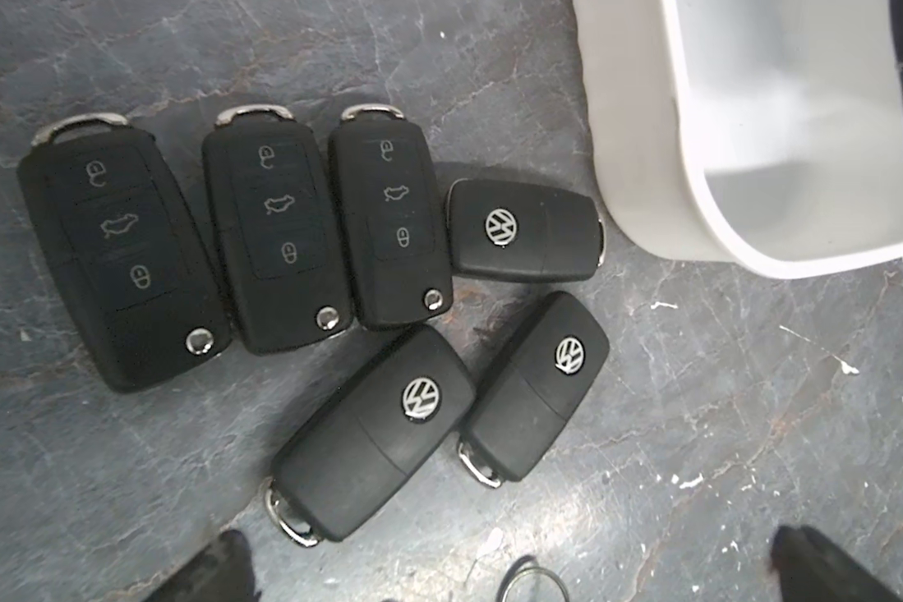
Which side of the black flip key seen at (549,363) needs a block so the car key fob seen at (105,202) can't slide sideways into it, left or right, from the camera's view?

Left.

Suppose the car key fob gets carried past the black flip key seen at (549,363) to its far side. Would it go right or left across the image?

Right.

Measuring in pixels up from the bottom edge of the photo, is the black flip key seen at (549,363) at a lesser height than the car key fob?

Yes.

